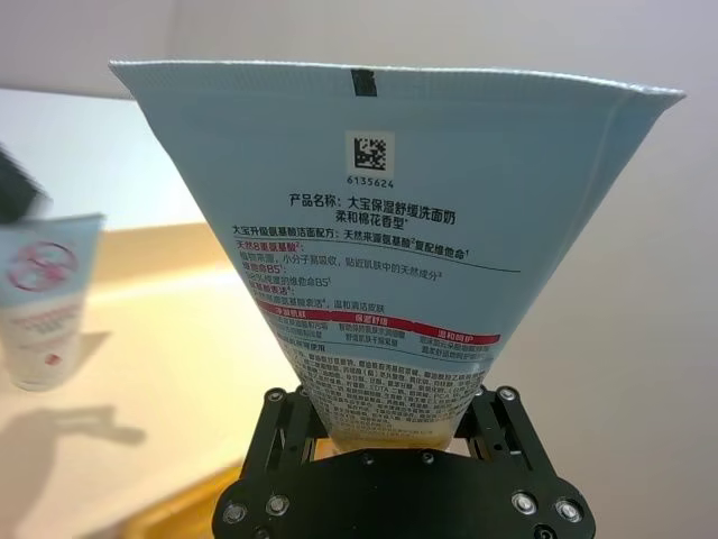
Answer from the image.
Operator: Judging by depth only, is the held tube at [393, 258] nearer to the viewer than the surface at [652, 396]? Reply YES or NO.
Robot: YES
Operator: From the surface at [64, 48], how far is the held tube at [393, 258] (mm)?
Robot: 757
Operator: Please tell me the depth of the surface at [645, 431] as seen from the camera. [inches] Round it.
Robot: 11
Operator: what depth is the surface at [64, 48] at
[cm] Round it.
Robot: 62
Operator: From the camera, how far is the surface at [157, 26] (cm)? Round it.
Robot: 64
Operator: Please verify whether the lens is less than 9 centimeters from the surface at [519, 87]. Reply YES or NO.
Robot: YES
